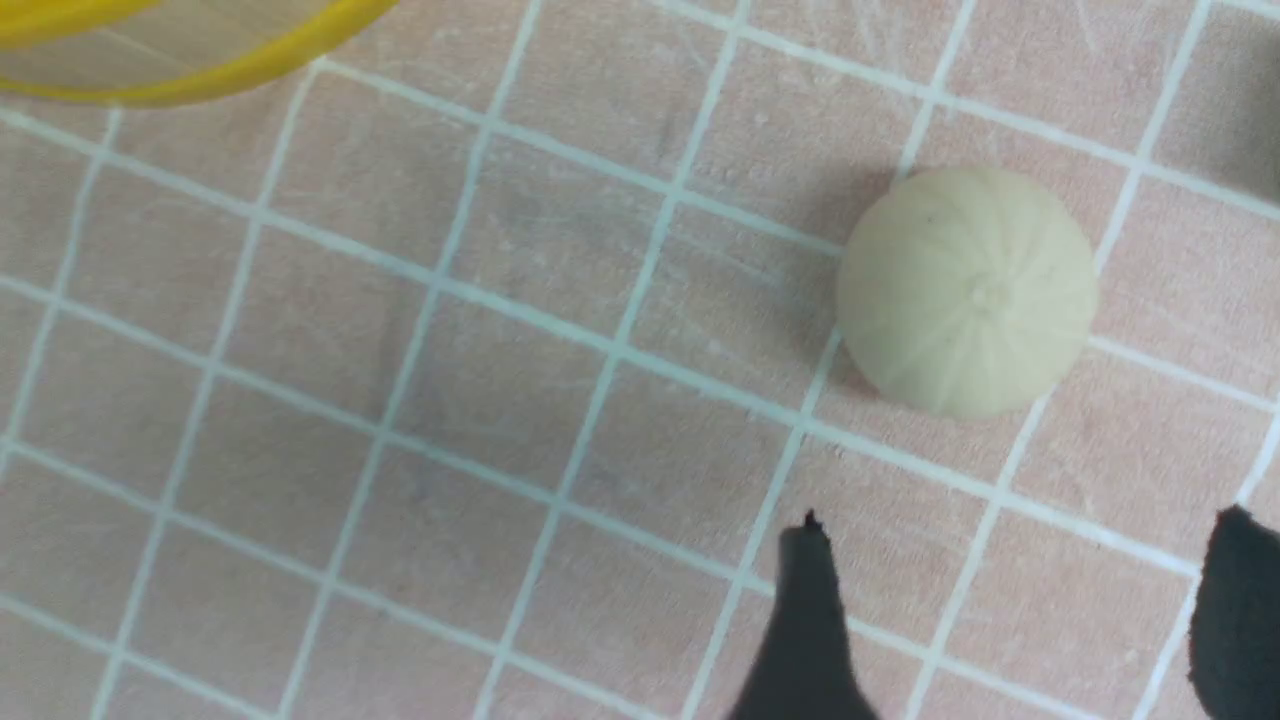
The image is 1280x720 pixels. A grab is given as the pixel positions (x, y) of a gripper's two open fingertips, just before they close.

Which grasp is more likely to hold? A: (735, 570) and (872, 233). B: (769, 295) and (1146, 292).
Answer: B

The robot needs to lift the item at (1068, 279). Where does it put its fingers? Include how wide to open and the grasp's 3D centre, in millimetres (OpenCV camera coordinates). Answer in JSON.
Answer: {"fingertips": [[904, 136], [1001, 456]], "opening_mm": 75, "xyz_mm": [66, -18, 204]}

